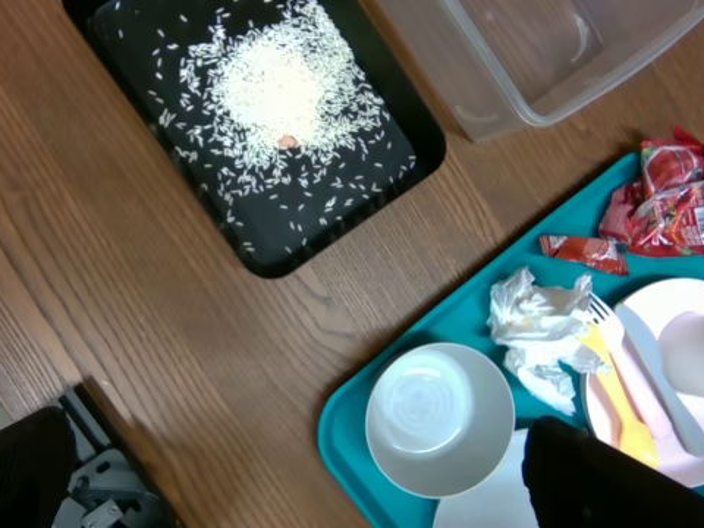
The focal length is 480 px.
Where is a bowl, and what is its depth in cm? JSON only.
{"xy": [440, 404], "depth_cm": 40.5}
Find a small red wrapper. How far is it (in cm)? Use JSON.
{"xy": [594, 251], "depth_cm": 40.5}
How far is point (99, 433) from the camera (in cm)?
35.8
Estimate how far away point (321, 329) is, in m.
0.400
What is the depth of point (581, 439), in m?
0.080
